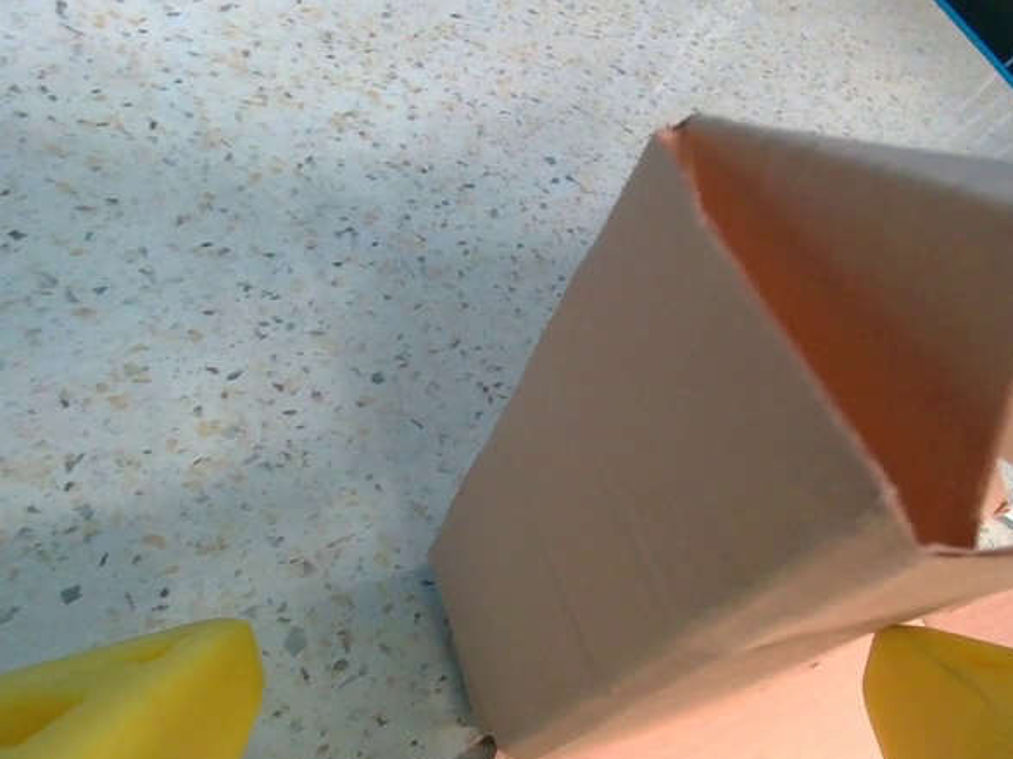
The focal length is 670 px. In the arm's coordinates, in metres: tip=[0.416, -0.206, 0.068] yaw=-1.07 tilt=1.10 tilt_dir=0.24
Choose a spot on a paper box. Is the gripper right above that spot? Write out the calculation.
Paper box: pixel (727, 480)
Spot straight below the gripper: (561, 658)
Offset right in the picture ≈ -0.004 m
Offset up in the picture ≈ 0.007 m
Picture right, in the arm's axes = (cos(yaw), sin(yaw)) = (cos(-1.07), sin(-1.07)) = (0.480, -0.877)
Picture up, in the arm's axes = (-sin(yaw), cos(yaw)) = (0.877, 0.480)
Move = offset right × picture right + offset up × picture up = -0.004 × (0.480, -0.877) + 0.007 × (0.877, 0.480) = (0.004, 0.007) m
New position = tip + move = (0.416, -0.206) + (0.004, 0.007) = (0.420, -0.199) m
Distance to move = √(0.004² + 0.007²) = 0.008 m
Lined up (within 0.02 m)? 0.008 < 0.02, so yes
